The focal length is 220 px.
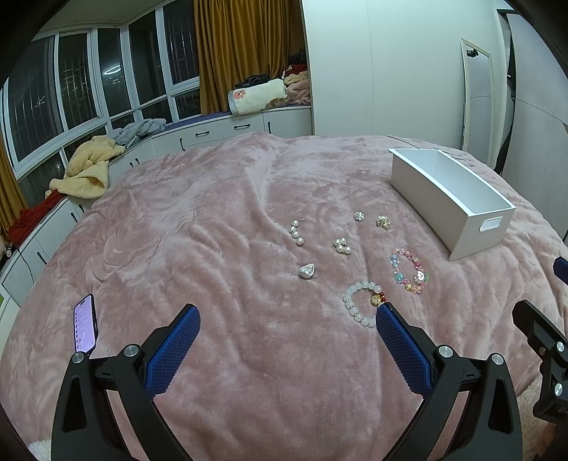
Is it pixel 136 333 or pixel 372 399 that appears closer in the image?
pixel 372 399

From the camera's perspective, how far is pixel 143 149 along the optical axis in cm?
148.1

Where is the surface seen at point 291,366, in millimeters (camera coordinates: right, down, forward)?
(6, 133, 209)

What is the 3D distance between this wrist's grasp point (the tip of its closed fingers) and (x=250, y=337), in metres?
0.140

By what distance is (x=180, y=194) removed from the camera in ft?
1.742

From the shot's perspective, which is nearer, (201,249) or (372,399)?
(372,399)

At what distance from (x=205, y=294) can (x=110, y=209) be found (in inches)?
24.83

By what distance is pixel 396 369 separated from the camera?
0.653 ft

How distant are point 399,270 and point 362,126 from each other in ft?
4.137

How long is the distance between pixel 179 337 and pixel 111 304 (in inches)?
13.22

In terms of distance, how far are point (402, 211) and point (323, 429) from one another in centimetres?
41.2

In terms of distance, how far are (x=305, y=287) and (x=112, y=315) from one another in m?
0.326

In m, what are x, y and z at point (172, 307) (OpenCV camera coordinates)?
(-0.146, 0.081, 0.244)

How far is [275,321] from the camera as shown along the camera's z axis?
0.819ft

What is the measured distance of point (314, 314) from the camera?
0.828ft

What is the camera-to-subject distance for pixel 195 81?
168.6cm

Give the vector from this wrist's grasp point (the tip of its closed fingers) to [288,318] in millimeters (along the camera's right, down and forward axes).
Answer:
(4, 54, 121)

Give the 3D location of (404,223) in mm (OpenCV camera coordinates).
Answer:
(232, -40, 379)

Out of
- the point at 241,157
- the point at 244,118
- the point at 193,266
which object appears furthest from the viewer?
the point at 244,118

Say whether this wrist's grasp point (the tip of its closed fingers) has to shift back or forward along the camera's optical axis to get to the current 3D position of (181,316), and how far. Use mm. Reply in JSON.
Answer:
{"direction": "back", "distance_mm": 39}

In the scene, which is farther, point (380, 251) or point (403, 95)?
point (403, 95)

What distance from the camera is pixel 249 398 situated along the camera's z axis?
0.614ft

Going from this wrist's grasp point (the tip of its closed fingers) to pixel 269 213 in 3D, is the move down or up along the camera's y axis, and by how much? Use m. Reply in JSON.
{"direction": "up", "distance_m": 0.091}

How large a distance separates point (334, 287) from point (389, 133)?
1.410 m

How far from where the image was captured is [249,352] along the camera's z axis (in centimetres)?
22.9

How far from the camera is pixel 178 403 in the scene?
0.172 meters

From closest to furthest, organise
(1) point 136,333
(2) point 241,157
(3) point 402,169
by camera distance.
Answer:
(1) point 136,333 < (3) point 402,169 < (2) point 241,157
